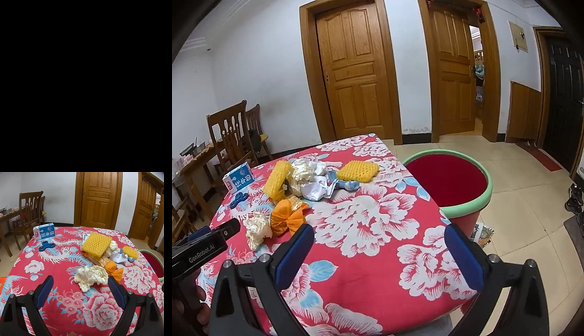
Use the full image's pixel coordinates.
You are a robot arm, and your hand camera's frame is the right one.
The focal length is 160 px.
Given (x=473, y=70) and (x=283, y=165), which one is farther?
(x=473, y=70)

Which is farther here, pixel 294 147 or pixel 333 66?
pixel 294 147

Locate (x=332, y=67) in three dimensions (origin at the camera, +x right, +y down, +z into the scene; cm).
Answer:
(-57.1, -139.2, 155.4)

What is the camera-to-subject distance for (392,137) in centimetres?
197.5

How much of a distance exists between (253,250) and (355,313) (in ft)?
0.638

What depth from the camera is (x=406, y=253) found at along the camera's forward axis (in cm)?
17.2

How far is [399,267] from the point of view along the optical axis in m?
0.159

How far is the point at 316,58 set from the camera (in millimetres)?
1373

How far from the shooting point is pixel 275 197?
0.243 meters

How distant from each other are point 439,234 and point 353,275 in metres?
0.118

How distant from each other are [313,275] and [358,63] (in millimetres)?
2022

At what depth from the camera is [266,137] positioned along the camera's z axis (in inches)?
65.35

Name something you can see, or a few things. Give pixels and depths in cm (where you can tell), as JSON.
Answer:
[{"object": "red flowered cloth", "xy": [368, 258], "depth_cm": 17.4}, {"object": "small yellow foam net", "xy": [358, 170]}, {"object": "orange wrapper", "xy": [286, 216], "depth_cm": 21.7}, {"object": "crumpled cream tissue", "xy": [257, 229], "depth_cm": 17.7}, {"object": "blue milk carton", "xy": [239, 178]}, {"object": "large yellow foam net", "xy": [276, 179]}]

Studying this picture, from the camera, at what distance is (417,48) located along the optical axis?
1.179 metres

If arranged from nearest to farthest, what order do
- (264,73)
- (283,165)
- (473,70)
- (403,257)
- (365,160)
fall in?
1. (403,257)
2. (283,165)
3. (365,160)
4. (264,73)
5. (473,70)

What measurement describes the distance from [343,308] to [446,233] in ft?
0.429

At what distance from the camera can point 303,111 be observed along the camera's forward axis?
1636mm

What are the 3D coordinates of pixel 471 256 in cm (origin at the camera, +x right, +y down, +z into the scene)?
(5.1, 4.2, 6.8)
